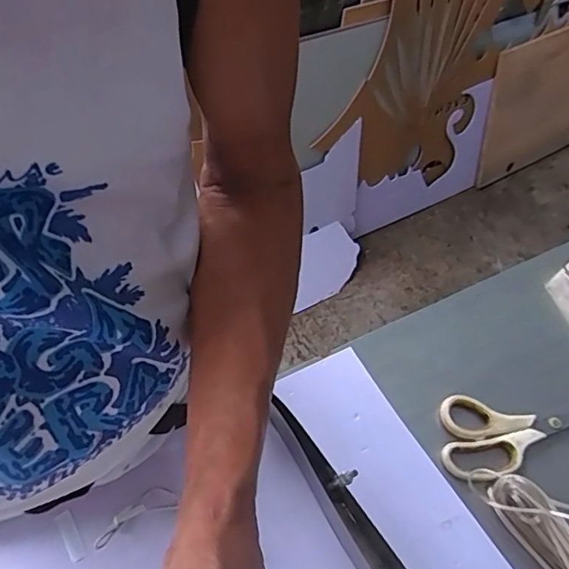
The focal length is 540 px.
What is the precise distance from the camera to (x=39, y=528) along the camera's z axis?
1.417ft

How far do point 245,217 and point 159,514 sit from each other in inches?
10.67

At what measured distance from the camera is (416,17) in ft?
4.16

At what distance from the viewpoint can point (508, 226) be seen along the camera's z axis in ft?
5.91

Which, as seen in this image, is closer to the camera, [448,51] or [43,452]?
[43,452]

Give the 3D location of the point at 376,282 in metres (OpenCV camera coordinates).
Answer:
(0.252, -0.009, 1.568)

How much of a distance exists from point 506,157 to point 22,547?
1.86m

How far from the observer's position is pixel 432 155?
165.1cm

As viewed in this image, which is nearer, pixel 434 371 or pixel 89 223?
pixel 89 223

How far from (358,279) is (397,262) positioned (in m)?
0.14

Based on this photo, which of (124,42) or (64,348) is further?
(64,348)

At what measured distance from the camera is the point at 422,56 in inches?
53.49

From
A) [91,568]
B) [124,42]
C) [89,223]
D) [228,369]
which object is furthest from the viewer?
[91,568]

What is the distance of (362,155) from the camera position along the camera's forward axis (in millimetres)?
1445

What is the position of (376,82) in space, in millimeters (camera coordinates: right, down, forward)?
(218, -492, 1324)

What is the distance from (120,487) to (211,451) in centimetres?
21.8

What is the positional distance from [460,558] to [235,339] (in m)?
0.31

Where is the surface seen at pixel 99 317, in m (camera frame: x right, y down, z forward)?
(-0.097, 0.017, 0.273)

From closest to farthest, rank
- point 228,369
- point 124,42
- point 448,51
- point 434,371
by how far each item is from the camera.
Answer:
point 124,42
point 228,369
point 434,371
point 448,51

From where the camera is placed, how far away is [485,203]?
5.988 feet

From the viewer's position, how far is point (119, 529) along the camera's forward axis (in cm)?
44.5

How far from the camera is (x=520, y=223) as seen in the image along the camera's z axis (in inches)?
71.00

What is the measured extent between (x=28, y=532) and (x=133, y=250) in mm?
280
